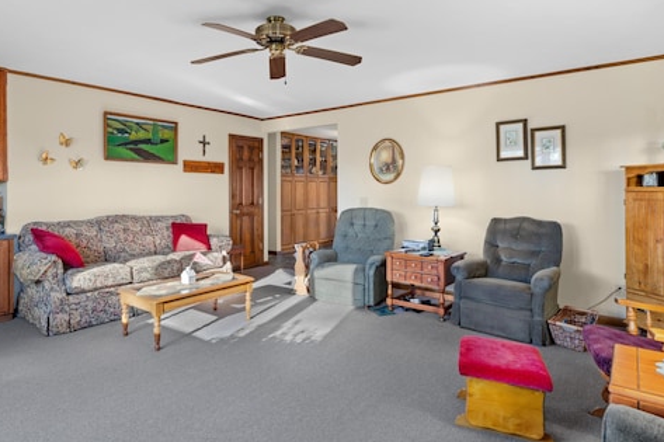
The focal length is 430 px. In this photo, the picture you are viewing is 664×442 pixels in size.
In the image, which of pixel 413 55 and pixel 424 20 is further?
pixel 413 55

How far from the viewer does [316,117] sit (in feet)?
20.9

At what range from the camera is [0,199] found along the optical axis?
4167 millimetres

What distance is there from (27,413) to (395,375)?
2.30 m

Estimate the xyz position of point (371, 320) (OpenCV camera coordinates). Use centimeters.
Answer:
(37, 97, 441)

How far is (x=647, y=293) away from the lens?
3.74 meters

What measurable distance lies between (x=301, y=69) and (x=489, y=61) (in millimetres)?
1763

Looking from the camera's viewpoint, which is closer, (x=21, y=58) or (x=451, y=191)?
(x=21, y=58)

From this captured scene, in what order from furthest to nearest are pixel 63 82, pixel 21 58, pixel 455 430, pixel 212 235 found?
pixel 212 235 → pixel 63 82 → pixel 21 58 → pixel 455 430

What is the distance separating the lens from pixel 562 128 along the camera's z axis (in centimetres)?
452

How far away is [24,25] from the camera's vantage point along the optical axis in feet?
9.57

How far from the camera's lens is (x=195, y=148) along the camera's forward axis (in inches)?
234

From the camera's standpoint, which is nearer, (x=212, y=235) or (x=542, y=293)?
(x=542, y=293)

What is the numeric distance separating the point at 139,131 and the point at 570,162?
4.85 meters

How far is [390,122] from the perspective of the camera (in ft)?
18.5

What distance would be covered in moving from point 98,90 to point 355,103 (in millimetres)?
3218

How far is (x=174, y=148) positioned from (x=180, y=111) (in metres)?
0.51

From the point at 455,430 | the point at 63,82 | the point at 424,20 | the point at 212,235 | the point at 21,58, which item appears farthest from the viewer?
the point at 212,235

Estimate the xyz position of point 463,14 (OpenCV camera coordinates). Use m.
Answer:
(0.89, -1.42, 2.97)

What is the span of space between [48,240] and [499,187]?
4.61 metres

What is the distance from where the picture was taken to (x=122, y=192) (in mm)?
5108

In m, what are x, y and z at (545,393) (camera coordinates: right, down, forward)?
(1.19, 0.97, 2.65)

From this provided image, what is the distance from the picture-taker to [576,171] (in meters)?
4.48
